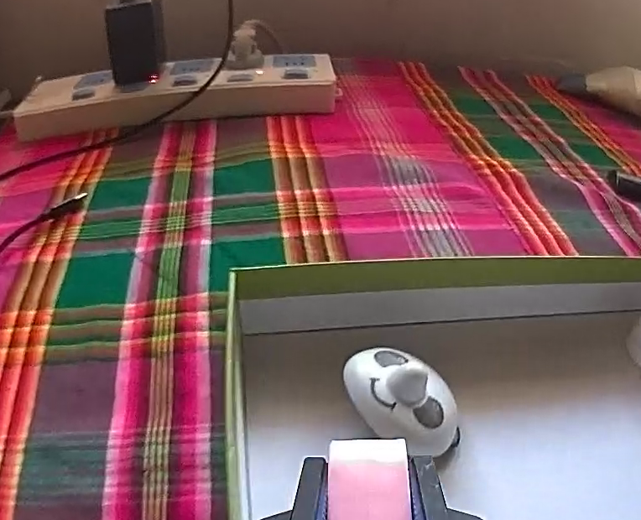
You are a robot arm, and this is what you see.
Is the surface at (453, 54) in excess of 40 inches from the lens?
no
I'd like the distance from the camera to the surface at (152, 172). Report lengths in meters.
0.315 meters
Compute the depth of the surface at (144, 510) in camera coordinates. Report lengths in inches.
5.9 inches
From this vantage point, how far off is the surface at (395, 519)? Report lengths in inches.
3.7 inches
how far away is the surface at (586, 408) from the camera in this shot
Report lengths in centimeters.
18.2 centimeters
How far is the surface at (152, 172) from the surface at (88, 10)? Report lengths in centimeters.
27.4 centimeters
